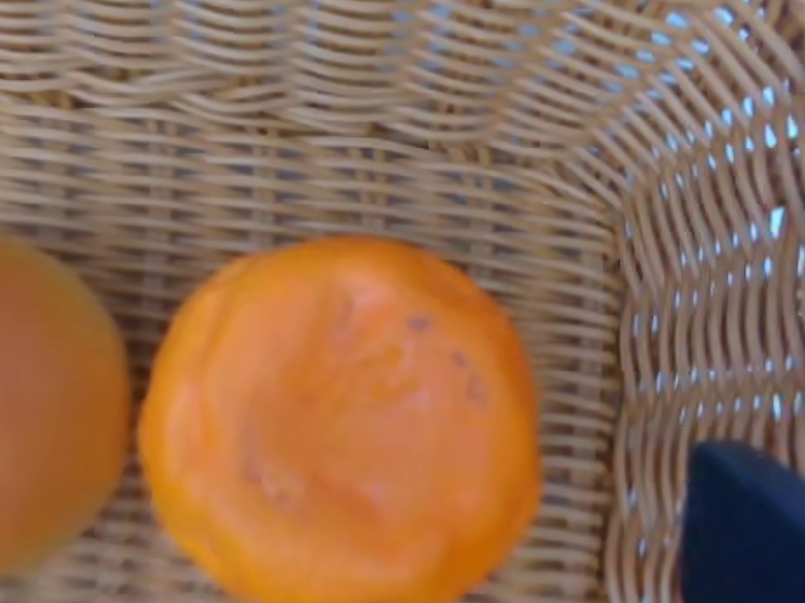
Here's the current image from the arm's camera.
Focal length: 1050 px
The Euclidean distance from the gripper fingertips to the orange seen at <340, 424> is 7.0 cm.
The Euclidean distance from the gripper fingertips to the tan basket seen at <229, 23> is 13.4 cm.
